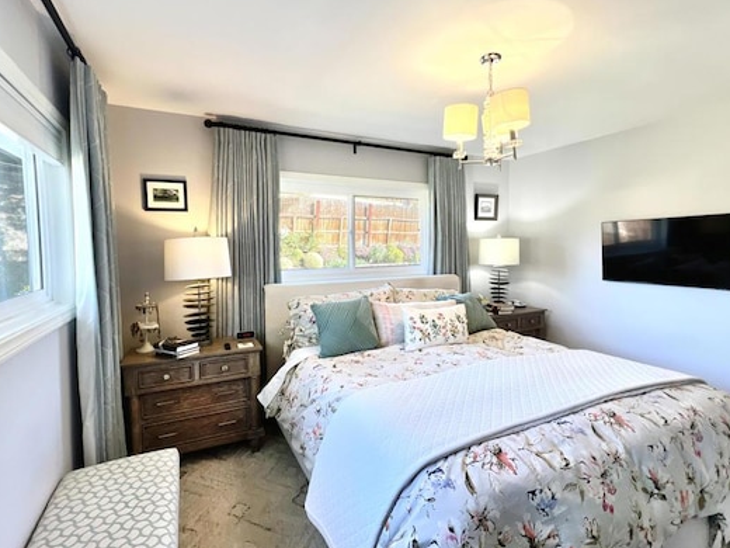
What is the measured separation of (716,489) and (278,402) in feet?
7.35

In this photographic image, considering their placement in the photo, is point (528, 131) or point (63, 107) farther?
point (528, 131)

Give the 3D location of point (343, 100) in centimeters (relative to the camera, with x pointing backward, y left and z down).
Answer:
(-260, 15, -121)

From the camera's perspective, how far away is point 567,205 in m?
3.76

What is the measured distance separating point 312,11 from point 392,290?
6.79ft

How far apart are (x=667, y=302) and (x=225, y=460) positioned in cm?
361

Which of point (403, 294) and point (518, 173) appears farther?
point (518, 173)

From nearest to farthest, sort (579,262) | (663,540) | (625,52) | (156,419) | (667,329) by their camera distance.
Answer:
(663,540) < (625,52) < (156,419) < (667,329) < (579,262)

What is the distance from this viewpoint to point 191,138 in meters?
2.87

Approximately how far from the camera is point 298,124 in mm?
3100

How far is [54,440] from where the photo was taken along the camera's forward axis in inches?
68.2

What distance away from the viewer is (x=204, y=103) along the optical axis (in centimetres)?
265

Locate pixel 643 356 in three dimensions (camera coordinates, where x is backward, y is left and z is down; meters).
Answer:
(-3.26, -2.40, 0.70)

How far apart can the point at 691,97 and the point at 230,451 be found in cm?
406

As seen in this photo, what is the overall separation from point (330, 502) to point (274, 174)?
2.40 m

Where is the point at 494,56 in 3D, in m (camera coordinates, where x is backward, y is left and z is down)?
(-1.95, -0.68, -1.14)

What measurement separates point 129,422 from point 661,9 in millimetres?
3536

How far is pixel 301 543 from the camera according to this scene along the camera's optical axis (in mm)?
1889

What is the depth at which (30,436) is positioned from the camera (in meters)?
1.47

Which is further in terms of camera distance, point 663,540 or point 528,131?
point 528,131

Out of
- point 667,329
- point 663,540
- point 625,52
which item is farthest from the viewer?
point 667,329

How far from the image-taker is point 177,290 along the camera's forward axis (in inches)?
114

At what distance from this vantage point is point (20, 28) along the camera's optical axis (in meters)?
1.49
